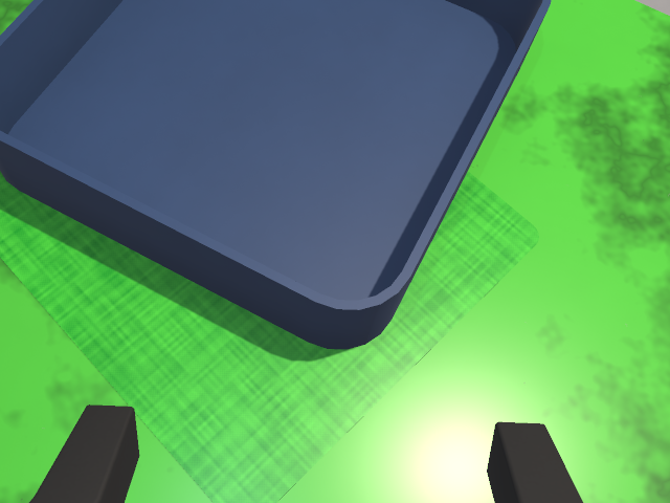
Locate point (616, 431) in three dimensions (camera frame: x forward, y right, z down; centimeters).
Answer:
(39.2, 14.6, 9.3)

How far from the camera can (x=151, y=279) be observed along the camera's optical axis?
40.5 cm

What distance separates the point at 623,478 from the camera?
0.381 m

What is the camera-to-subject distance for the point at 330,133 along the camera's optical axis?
454 millimetres

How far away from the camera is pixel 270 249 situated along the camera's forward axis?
416 mm

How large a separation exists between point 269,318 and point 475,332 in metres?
0.113

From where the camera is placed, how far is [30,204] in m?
0.419

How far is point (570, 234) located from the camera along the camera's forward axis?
1.448ft

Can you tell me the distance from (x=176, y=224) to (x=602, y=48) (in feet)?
1.055

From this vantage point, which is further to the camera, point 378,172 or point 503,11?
point 503,11

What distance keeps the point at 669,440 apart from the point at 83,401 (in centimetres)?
30.3

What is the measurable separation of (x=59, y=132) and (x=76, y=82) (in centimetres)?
3.9

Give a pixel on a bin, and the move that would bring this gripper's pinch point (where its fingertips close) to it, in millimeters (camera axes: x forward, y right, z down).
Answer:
(255,136), offset (299, -44, -108)

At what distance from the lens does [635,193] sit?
1.502ft

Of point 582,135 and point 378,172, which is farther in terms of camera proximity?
point 582,135

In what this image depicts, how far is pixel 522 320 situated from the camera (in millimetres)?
415

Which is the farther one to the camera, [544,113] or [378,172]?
[544,113]

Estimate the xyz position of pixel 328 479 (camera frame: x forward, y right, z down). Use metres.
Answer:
(0.368, -0.003, 0.113)
